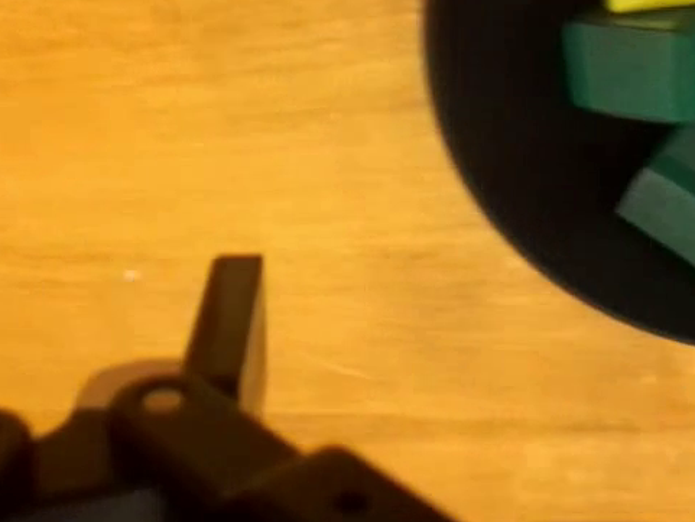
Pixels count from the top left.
Q1. The spot at <49, 448> and the spot at <269, 282>: which one is nearer to the camera?
a. the spot at <49, 448> b. the spot at <269, 282>
A1. a

Q2. In terms of depth, which comes first from the camera: the spot at <55, 307> or the spot at <629, 256>?
a. the spot at <55, 307> b. the spot at <629, 256>
A2. b

Q3. Is it the spot at <659, 440> or the spot at <532, 161> that's farther from the camera?
a. the spot at <659, 440> b. the spot at <532, 161>
A3. a

Q4. depth from camera for the spot at <7, 19>
a. 15.8 cm b. 141.4 cm c. 32.8 cm d. 68.1 cm
A4. c

